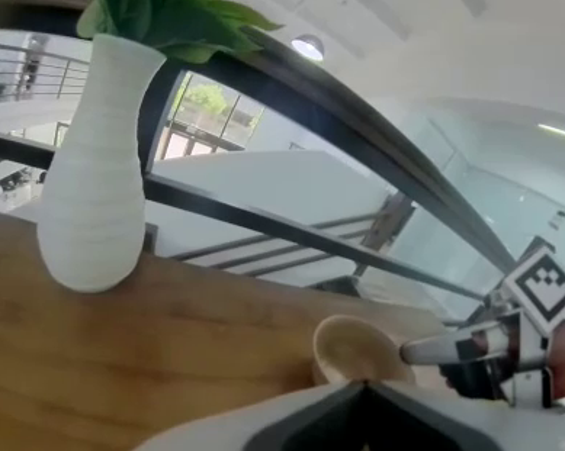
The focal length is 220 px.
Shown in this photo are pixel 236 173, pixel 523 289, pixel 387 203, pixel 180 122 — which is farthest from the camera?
pixel 180 122

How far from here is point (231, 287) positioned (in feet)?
0.88

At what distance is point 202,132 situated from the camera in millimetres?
6949

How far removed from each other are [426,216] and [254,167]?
3399mm

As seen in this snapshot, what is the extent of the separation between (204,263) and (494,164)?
14.252 ft

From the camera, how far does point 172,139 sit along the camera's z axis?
6.89m

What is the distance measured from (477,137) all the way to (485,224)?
3.95 meters

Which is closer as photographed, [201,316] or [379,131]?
[201,316]

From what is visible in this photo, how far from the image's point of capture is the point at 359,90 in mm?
3732

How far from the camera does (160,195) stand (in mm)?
330

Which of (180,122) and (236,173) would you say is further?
(180,122)

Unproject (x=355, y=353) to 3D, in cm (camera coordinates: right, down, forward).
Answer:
(7.5, 14.4, 21.0)

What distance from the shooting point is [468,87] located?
4.977 ft

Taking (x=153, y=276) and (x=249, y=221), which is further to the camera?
(x=249, y=221)

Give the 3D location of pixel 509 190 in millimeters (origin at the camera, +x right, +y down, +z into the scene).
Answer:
(3355, -768, 2269)

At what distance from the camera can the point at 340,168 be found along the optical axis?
1929mm

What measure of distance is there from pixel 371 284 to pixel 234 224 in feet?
7.56

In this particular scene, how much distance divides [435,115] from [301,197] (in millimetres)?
2624

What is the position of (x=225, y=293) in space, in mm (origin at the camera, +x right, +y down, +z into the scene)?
(-68, 76, 256)

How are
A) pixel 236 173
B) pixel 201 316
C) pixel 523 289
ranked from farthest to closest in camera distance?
pixel 236 173 → pixel 201 316 → pixel 523 289

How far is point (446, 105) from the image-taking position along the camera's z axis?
189.1 centimetres

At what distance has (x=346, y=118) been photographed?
1.020 ft

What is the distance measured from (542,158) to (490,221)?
1340 millimetres
